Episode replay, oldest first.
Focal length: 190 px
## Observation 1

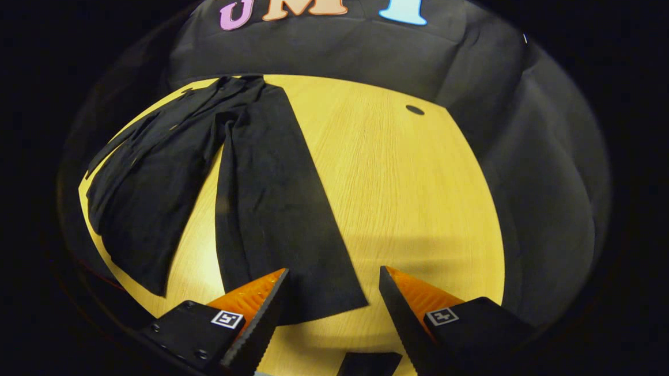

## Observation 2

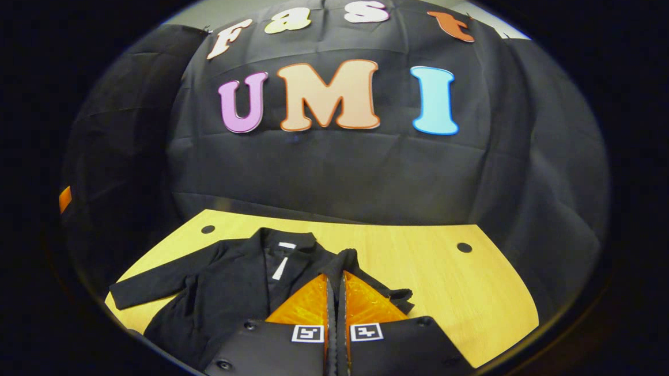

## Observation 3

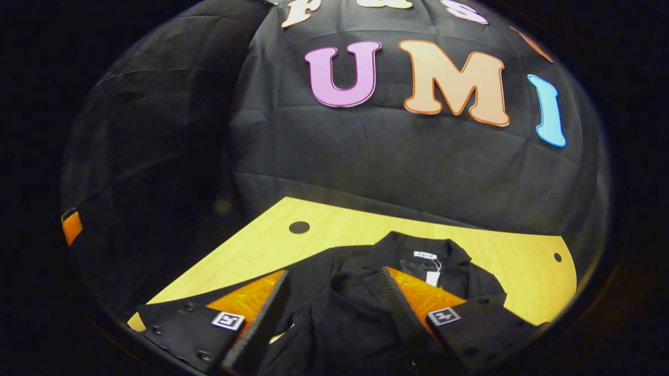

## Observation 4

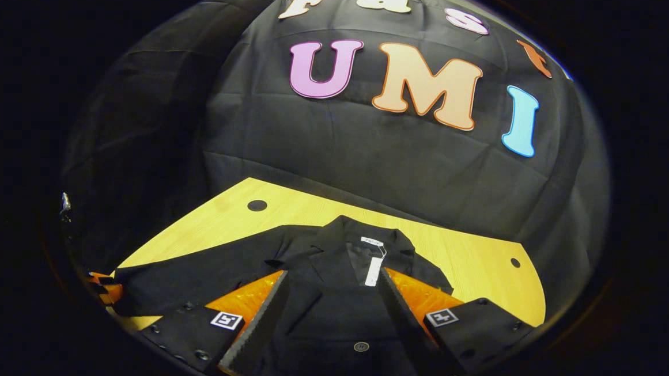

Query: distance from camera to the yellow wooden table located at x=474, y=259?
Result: about 40 centimetres
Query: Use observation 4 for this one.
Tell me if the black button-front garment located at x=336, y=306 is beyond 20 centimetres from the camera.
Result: yes
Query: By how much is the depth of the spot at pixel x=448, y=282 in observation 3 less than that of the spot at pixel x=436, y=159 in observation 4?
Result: 33 centimetres
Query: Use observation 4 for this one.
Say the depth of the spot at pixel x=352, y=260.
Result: about 36 centimetres
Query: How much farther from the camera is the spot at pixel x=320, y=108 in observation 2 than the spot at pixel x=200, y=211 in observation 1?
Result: 46 centimetres
